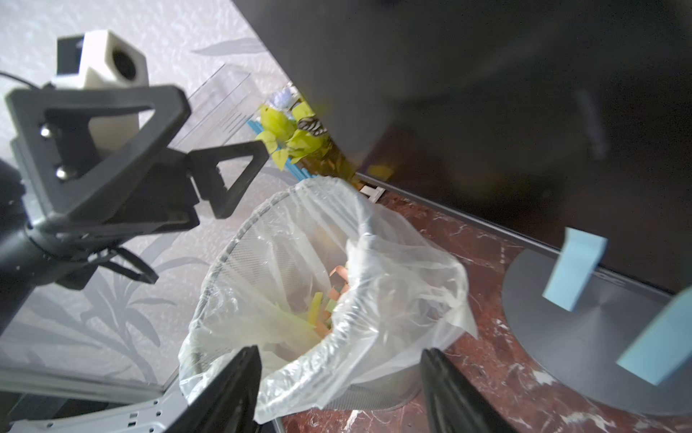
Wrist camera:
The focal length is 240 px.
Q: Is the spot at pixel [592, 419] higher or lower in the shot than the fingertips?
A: lower
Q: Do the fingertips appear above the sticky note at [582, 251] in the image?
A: no
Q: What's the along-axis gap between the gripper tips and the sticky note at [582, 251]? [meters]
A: 0.087 m
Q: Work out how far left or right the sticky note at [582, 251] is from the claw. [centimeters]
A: right: 17.7 cm
